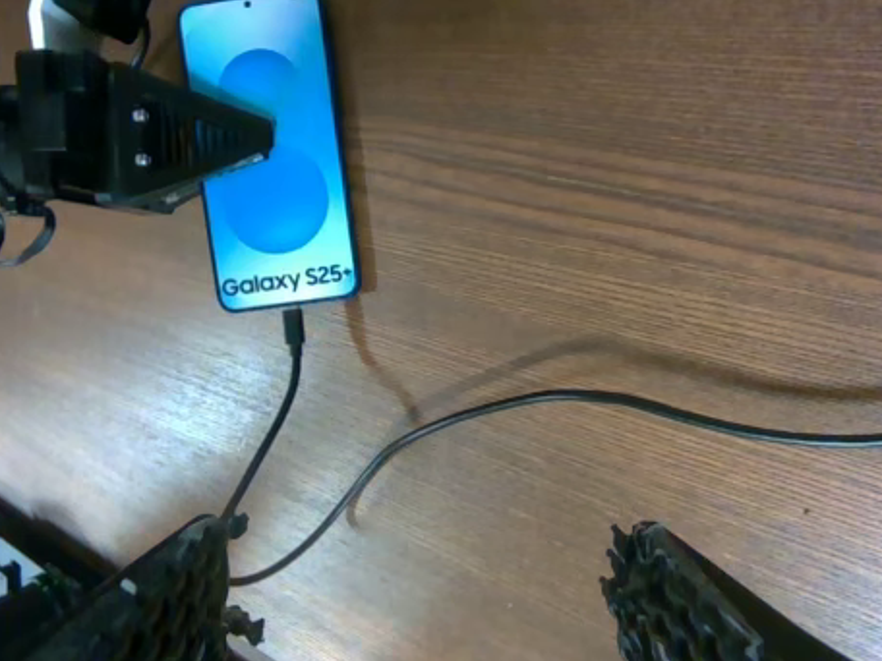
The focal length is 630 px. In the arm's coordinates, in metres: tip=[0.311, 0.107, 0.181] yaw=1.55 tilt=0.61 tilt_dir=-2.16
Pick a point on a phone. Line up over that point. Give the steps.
Phone: at (254, 37)
Spot straight below the gripper: (654, 362)
Error right in the picture ≈ -0.196 m
Error up in the picture ≈ 0.152 m
Picture right, in the arm's axes = (cos(yaw), sin(yaw)) = (cos(1.55), sin(1.55)) = (0.021, 1.000)
Picture up, in the arm's axes = (-sin(yaw), cos(yaw)) = (-1.000, 0.021)
Move = error right × picture right + error up × picture up = -0.196 × (0.021, 1.000) + 0.152 × (-1.000, 0.021) = (-0.156, -0.193) m
New position = tip + move = (0.311, 0.107) + (-0.156, -0.193) = (0.155, -0.086) m
Distance to move = √((-0.156)² + (-0.193)²) = 0.248 m
Lined up before moving (within 0.02 m)? 0.248 ≥ 0.02, so no
